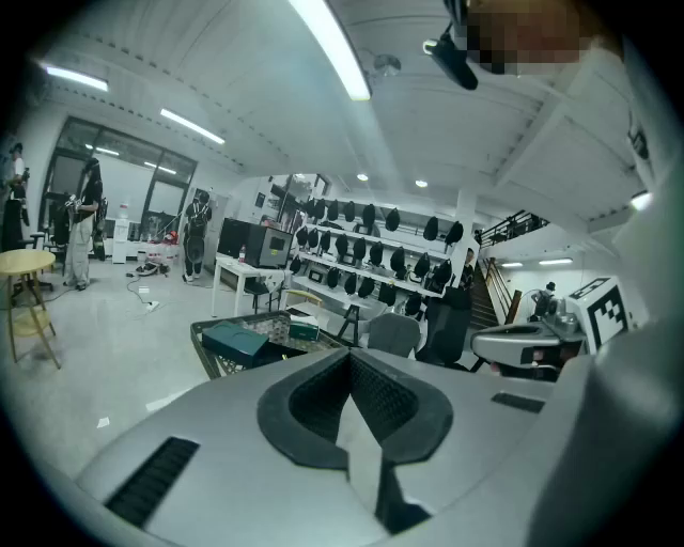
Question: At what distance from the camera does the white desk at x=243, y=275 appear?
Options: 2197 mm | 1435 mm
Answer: 1435 mm

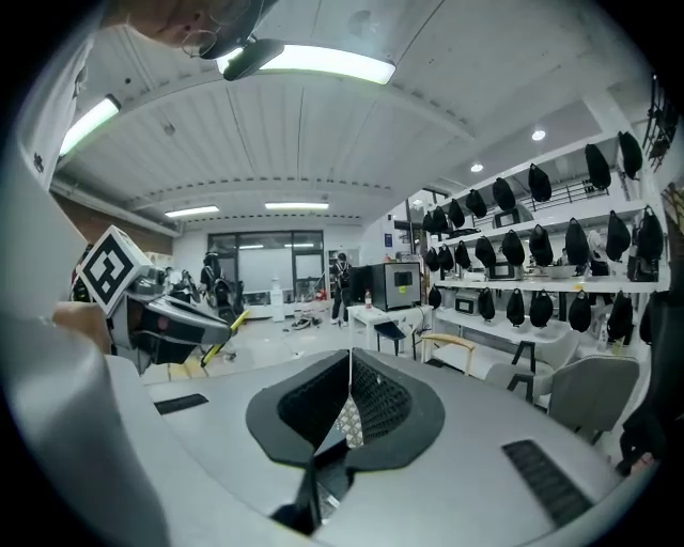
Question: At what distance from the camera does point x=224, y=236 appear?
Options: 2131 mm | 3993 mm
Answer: 3993 mm

